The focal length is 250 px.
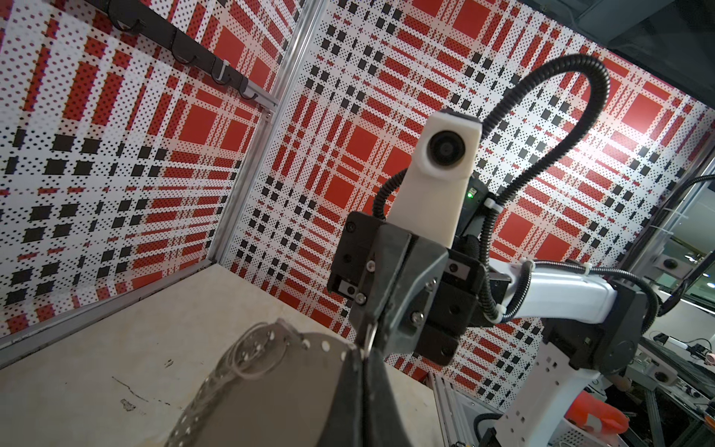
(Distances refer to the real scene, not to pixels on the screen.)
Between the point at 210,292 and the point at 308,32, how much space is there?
2.154 feet

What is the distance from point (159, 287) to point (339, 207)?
462 millimetres

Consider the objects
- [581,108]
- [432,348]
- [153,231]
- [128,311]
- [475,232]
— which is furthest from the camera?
[581,108]

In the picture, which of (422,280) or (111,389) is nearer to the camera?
(422,280)

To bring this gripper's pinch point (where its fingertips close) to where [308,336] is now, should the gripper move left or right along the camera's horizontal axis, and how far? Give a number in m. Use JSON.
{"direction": "left", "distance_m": 0.026}

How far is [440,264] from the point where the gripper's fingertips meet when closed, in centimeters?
7.5

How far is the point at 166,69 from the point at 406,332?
1.646 feet

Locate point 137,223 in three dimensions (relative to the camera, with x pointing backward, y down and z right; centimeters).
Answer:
(-49.6, 0.4, -44.5)

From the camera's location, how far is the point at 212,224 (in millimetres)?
708

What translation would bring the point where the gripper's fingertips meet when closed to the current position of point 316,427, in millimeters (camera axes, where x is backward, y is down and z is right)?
(5, 17, -16)

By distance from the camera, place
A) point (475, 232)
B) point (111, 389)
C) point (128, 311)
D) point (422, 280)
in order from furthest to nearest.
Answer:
1. point (128, 311)
2. point (111, 389)
3. point (475, 232)
4. point (422, 280)

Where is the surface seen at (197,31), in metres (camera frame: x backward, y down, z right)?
(-0.403, -0.285, -0.266)

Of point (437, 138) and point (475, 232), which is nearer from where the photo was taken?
point (437, 138)

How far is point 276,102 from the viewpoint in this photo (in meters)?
0.65

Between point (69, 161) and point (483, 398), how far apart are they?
3.478 ft

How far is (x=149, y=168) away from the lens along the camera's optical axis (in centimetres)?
45.9

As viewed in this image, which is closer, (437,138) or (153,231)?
(437,138)

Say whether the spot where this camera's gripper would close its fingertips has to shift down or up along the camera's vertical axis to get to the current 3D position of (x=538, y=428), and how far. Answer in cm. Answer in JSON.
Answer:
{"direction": "down", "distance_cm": 24.5}

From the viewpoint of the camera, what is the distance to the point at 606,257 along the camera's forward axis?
0.68 meters

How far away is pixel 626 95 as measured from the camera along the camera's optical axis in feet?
2.03

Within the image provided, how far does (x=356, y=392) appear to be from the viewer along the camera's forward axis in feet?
0.24

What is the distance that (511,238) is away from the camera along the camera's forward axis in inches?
27.31

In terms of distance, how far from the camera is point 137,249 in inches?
20.70

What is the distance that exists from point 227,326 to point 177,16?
0.53 meters

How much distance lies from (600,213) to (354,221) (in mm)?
799

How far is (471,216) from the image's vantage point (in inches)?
9.61

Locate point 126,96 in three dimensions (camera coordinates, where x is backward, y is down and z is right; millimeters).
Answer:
(-364, -169, -342)
